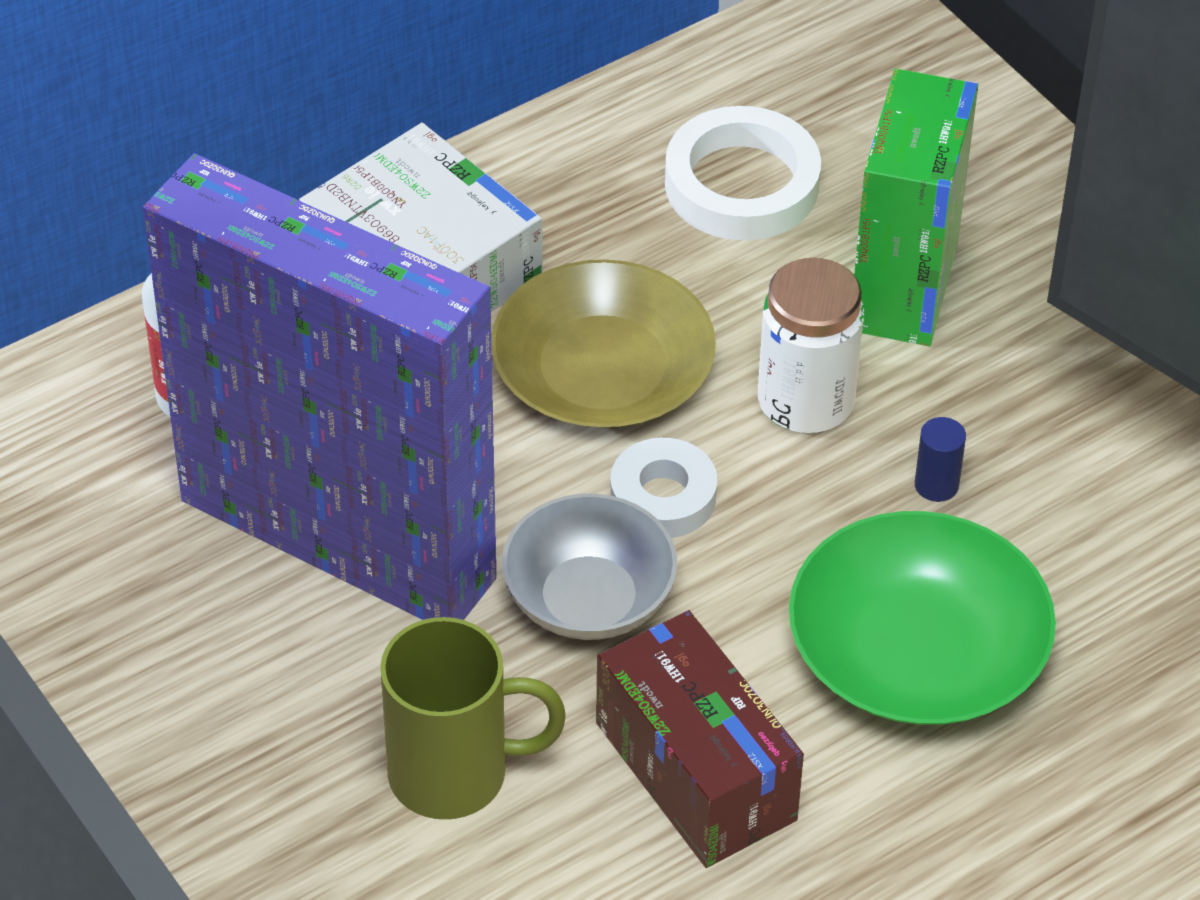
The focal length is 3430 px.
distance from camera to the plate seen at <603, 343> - 2.32 metres
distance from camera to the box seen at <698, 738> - 2.03 metres
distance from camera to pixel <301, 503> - 2.15 metres
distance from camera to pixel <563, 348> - 2.32 metres
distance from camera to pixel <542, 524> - 2.19 metres
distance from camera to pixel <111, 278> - 2.65 metres
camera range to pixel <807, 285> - 2.21 metres
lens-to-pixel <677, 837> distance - 2.07 metres
